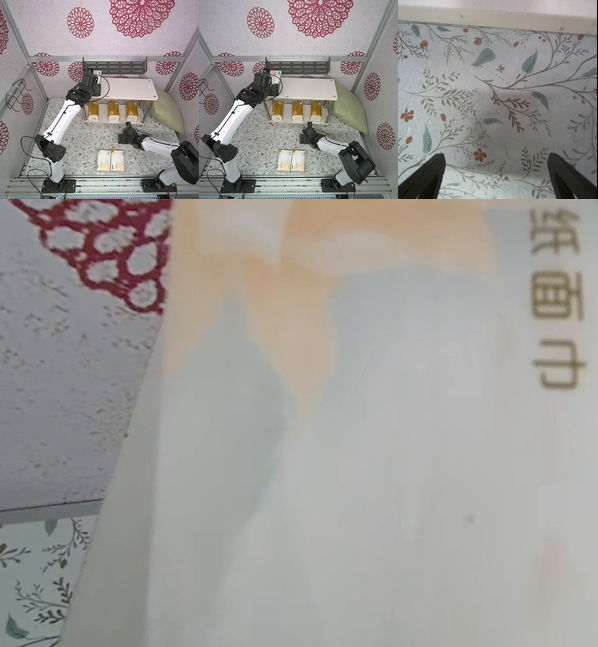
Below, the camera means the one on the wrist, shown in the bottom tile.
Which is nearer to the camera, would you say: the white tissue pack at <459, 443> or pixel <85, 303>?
The white tissue pack at <459, 443>

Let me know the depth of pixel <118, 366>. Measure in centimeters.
50.8 cm

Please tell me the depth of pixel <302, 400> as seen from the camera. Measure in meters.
0.072 m

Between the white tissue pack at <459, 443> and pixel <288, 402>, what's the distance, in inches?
0.8 in

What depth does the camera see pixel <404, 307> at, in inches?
2.8 in

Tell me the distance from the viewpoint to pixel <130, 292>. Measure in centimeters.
45.1 cm

